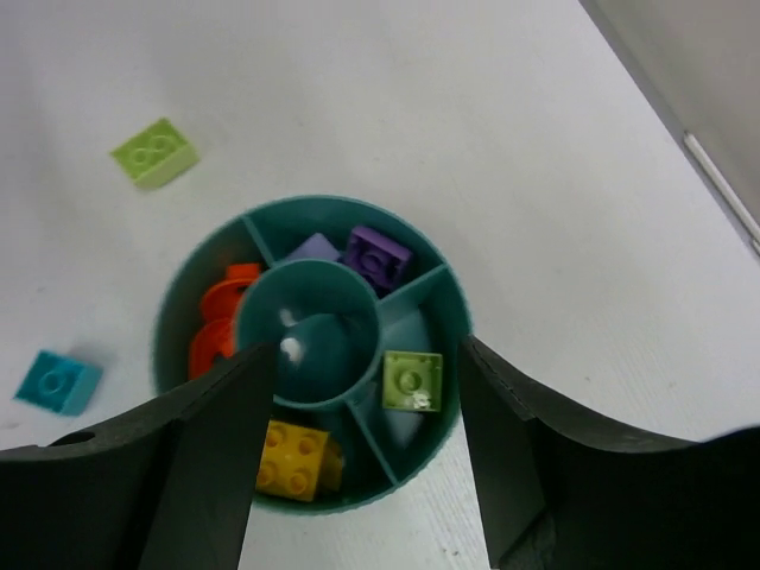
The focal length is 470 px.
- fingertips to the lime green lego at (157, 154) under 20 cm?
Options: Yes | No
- No
